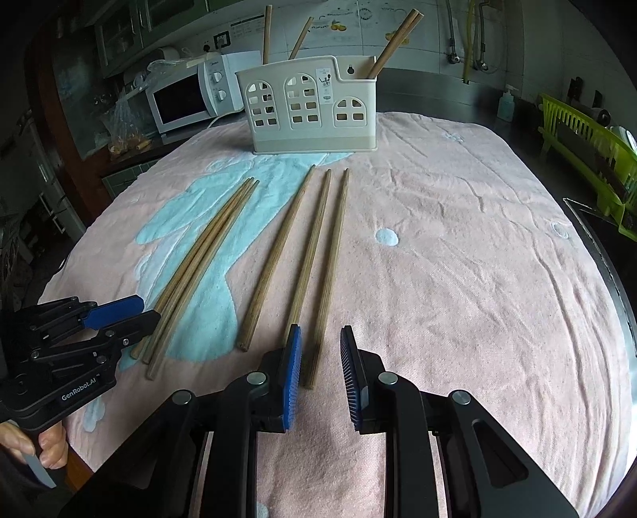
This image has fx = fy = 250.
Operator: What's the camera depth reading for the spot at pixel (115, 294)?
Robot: 19.0 cm
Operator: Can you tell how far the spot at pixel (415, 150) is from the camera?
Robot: 31.6 cm
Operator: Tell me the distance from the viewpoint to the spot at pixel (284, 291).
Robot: 17.4 cm
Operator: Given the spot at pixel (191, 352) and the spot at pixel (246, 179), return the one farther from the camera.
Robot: the spot at pixel (246, 179)
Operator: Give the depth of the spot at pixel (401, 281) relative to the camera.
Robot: 16.7 cm
